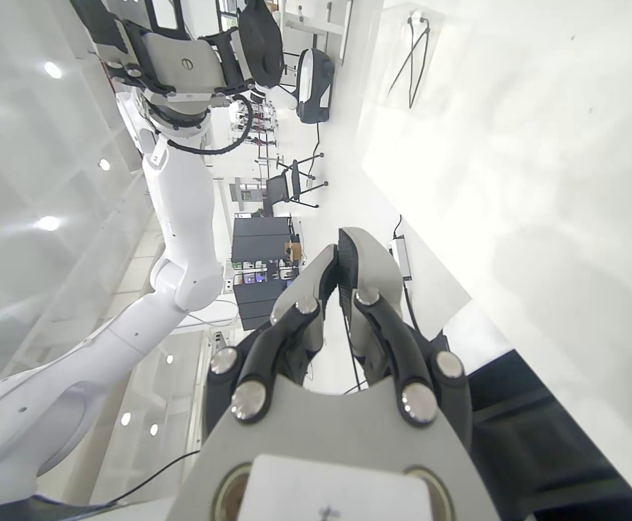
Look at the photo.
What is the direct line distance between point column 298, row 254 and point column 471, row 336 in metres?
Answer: Approximately 3.92 metres.
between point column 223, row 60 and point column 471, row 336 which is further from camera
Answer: Point column 471, row 336 is further away.
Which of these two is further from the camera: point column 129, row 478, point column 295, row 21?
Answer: Probably point column 129, row 478.
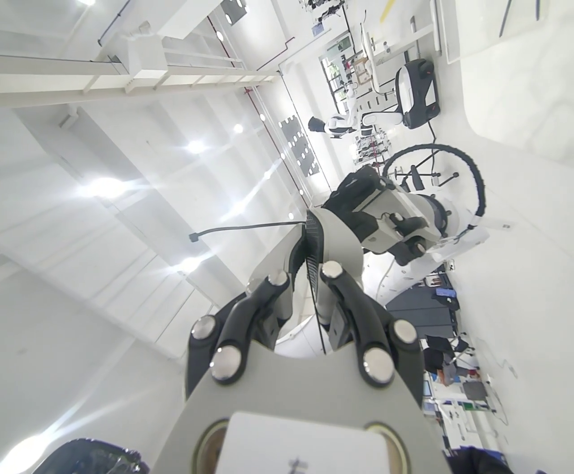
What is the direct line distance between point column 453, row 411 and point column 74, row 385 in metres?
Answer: Approximately 6.87 metres.
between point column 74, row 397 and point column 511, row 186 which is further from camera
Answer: Point column 74, row 397 is further away.
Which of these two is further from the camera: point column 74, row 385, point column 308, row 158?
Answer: Probably point column 308, row 158.
